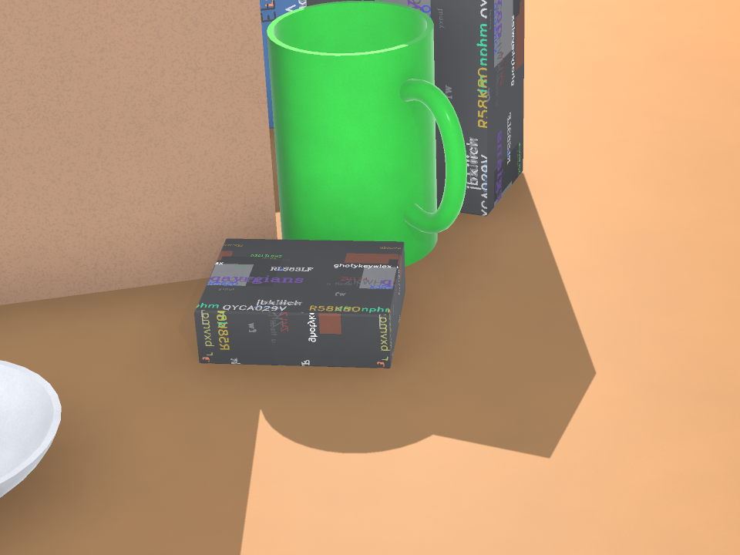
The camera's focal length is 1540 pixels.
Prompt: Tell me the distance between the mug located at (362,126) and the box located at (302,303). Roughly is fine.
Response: about 0.10 metres

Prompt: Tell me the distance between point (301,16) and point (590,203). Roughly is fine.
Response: about 0.18 metres

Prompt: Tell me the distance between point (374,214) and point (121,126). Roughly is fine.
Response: about 0.13 metres

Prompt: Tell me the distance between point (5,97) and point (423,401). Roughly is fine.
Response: about 0.23 metres

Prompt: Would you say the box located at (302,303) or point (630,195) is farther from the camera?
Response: point (630,195)

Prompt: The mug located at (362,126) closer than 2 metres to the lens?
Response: yes

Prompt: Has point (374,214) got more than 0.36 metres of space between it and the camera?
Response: yes

